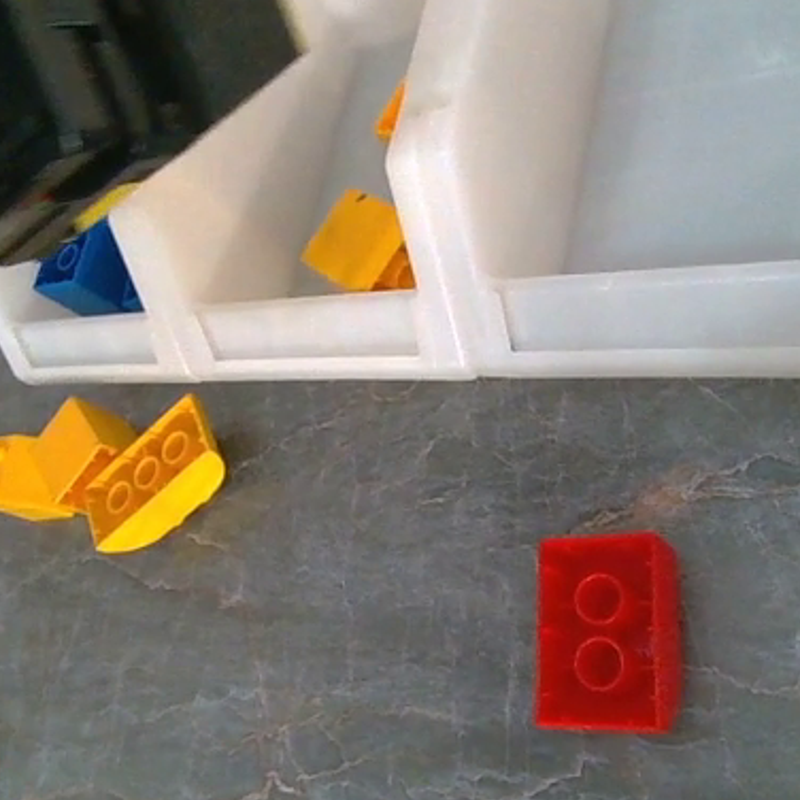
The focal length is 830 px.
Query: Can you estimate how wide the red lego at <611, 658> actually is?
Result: About 1.4 inches.
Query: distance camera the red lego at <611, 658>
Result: Around 8.1 inches.
